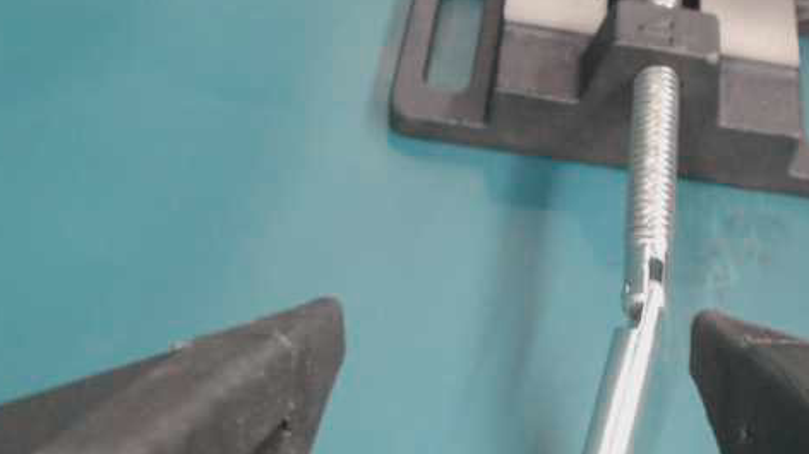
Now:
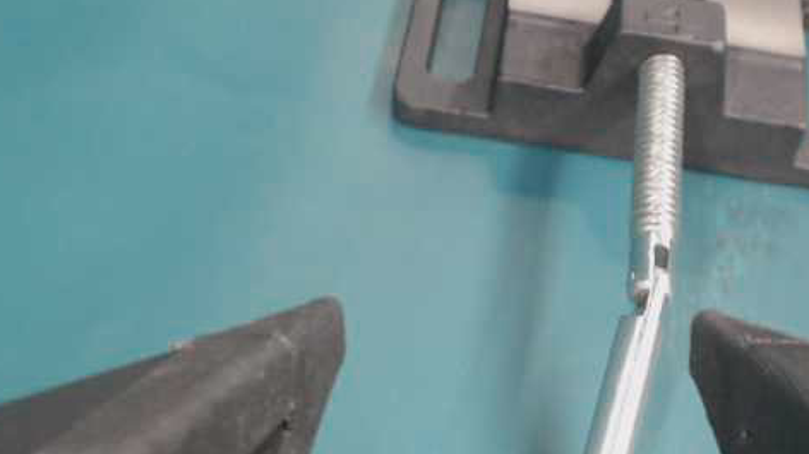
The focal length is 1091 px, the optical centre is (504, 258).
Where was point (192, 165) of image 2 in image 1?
[191, 177]
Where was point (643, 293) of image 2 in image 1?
[638, 306]
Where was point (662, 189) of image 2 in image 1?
[657, 201]
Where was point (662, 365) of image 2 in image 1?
[658, 375]
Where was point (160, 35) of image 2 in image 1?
[158, 46]
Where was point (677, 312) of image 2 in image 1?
[672, 323]
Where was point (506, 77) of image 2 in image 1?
[502, 88]
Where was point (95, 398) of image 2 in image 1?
on the gripper
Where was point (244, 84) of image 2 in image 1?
[242, 96]
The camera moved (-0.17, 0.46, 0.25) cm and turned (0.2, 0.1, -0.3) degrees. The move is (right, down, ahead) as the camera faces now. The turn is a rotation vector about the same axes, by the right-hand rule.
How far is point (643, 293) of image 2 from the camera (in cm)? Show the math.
Same point in image 1: (638, 306)
Lens distortion: small
Without the rotation = (638, 306) rotated by (-0.2, -0.1, 0.3) degrees = (636, 311)
Shift in y = 311 - 293 = 18 px
Pixels from centre = 311 - 258 = 53 px
Depth = (focal length × move down - pixels from centre × move ahead) / shift = (1091 × 0.46 - 53 × 0.25) / 18 = (501.86 - 13.25) / 18 = 488.61 / 18 = 27.1 cm
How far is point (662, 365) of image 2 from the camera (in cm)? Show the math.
Same point in image 1: (658, 375)
Lens distortion: small
Without the rotation = (658, 375) rotated by (-0.2, -0.1, 0.3) degrees = (655, 380)
Shift in y = 380 - 365 = 15 px
Pixels from centre = 380 - 258 = 122 px
Depth = (focal length × move down - pixels from centre × move ahead) / shift = (1091 × 0.46 - 122 × 0.25) / 15 = (501.86 - 30.5) / 15 = 471.36 / 15 = 31.4 cm
